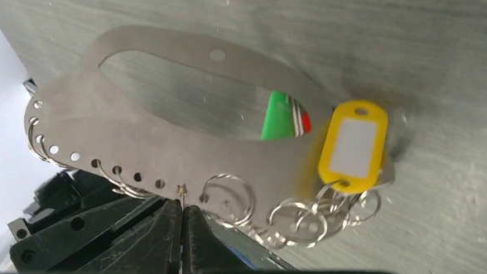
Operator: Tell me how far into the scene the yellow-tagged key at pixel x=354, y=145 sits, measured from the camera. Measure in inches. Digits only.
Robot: 5.5
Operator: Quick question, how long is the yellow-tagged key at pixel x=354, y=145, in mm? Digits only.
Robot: 39
